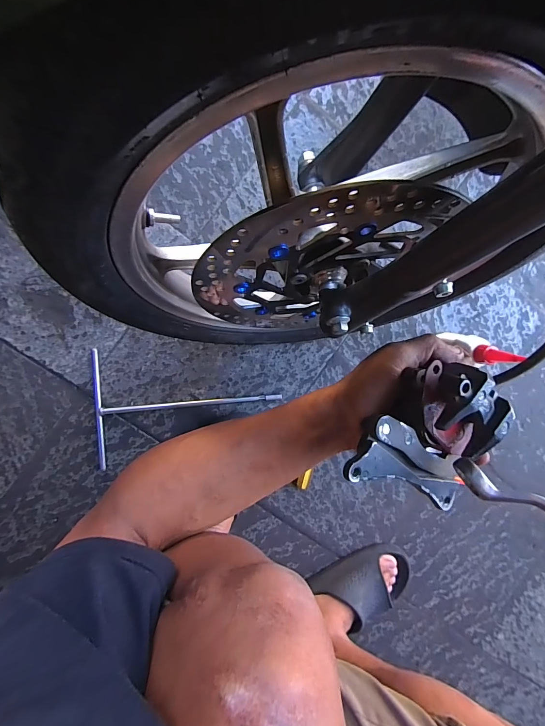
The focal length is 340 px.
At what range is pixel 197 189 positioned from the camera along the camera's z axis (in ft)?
1.768

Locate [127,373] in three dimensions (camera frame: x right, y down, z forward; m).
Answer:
(-0.235, 0.016, 0.560)

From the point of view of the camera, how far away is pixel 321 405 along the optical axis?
291 mm

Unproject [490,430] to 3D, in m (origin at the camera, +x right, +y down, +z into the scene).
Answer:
(0.158, 0.048, 0.245)

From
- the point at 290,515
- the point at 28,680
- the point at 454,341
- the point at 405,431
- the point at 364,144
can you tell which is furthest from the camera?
the point at 290,515

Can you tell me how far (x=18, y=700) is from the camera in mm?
153

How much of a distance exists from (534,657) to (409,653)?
11.10 inches

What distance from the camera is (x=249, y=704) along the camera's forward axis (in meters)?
0.166

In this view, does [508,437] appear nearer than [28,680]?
No

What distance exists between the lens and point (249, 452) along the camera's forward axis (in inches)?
11.61

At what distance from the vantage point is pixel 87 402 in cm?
55.9

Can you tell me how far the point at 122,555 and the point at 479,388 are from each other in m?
0.274

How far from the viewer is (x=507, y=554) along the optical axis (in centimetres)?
68.3

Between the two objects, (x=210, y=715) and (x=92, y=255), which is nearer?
(x=210, y=715)

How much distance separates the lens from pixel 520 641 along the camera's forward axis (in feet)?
2.302

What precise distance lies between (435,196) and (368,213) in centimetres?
4.4

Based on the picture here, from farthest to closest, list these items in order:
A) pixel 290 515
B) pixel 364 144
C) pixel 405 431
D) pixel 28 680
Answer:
pixel 290 515 > pixel 364 144 > pixel 405 431 > pixel 28 680

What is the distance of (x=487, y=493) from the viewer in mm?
226

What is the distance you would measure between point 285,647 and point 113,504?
18.5 cm

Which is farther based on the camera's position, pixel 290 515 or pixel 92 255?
pixel 290 515

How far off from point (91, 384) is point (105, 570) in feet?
1.267

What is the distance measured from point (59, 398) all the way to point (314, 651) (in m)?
0.522

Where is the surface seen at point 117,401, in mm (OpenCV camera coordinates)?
(-251, 62, 561)
